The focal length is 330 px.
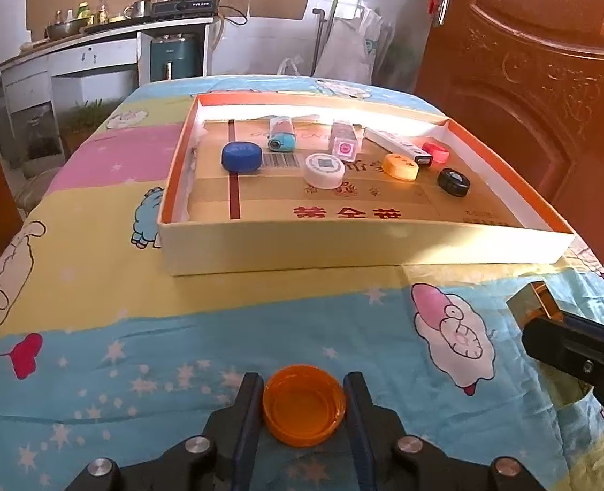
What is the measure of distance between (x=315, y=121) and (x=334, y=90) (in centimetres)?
20.7

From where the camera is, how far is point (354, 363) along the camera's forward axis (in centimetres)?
13.5

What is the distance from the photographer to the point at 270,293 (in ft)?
0.523

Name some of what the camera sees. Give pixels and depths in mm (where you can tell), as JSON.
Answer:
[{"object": "wooden door", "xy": [575, 57]}, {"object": "gold block", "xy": [528, 300], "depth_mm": 124}, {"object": "black cap", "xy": [454, 182], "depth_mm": 259}, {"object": "blue cap", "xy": [241, 155], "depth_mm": 227}, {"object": "shallow cardboard tray", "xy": [361, 247], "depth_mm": 170}, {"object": "orange bottle cap", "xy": [302, 413], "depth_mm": 110}]

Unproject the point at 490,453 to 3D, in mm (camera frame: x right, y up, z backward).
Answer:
(84, -87, -105)

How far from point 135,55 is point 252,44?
2.396ft

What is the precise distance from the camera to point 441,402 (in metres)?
0.123

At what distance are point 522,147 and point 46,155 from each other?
2160 millimetres

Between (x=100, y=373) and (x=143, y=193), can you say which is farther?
(x=143, y=193)

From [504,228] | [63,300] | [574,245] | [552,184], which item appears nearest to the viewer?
[63,300]

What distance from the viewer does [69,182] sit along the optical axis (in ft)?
0.720

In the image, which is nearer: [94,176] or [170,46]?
[94,176]

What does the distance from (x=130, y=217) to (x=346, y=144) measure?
172mm

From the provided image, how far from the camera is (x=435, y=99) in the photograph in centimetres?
90.2

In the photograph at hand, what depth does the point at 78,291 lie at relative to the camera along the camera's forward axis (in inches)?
5.59

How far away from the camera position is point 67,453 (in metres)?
0.083

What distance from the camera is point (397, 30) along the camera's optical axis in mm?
1386

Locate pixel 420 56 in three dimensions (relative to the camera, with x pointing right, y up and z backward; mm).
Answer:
(543, 917, -1303)
